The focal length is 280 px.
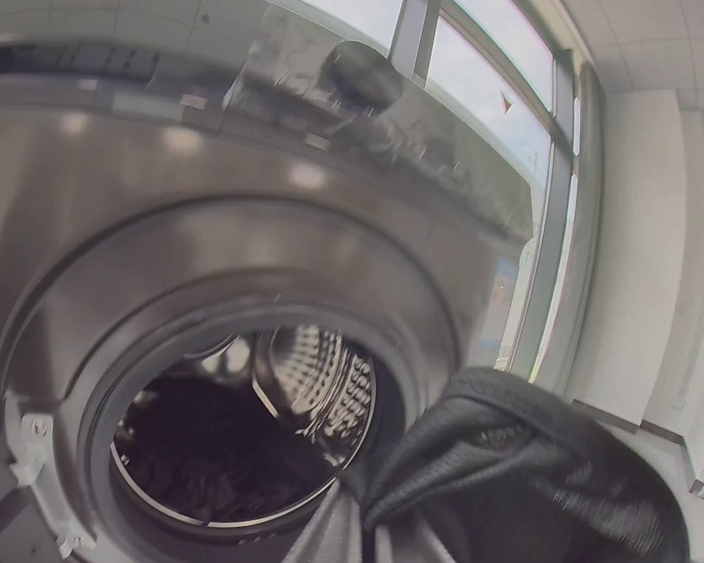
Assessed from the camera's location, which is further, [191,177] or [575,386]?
[575,386]

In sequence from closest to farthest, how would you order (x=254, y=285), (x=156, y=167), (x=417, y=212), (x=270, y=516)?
1. (x=156, y=167)
2. (x=254, y=285)
3. (x=417, y=212)
4. (x=270, y=516)

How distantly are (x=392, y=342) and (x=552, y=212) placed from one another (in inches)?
81.70

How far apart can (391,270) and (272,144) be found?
13.2 centimetres

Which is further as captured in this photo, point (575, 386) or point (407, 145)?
point (575, 386)

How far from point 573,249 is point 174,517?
7.714ft

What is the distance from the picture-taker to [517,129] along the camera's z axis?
1.456 m

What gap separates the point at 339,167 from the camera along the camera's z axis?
191mm

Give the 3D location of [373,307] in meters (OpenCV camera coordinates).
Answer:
(0.018, 0.021, 0.234)

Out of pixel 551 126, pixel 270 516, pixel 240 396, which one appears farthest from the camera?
pixel 551 126

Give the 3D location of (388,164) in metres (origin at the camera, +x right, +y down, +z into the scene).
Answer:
(0.027, -0.089, 0.208)

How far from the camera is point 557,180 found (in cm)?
171.1

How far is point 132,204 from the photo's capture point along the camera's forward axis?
131 mm

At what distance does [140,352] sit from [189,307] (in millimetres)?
41

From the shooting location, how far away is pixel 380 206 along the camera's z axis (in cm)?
21.5

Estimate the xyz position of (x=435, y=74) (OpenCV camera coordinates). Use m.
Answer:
(0.339, -0.885, 1.042)

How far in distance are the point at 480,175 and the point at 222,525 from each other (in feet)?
1.619

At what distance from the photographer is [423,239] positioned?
245 millimetres

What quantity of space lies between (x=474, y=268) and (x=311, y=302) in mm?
186

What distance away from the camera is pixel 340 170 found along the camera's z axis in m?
0.192

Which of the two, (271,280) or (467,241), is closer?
(271,280)

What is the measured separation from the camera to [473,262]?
287 mm

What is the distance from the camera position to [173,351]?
0.503 feet
